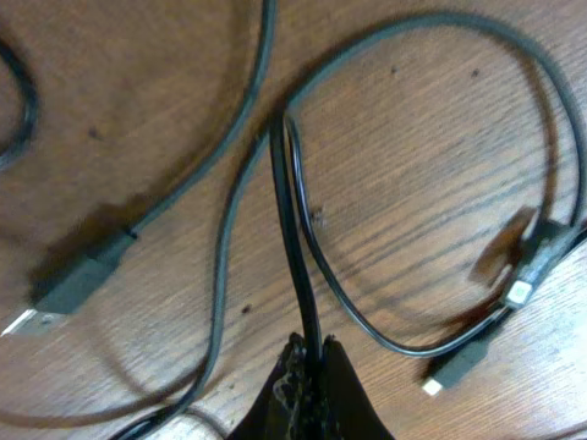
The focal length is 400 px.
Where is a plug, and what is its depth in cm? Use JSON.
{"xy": [65, 289], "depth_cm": 12.9}
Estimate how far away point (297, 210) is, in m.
0.136
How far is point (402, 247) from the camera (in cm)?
14.7
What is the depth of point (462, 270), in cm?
15.3
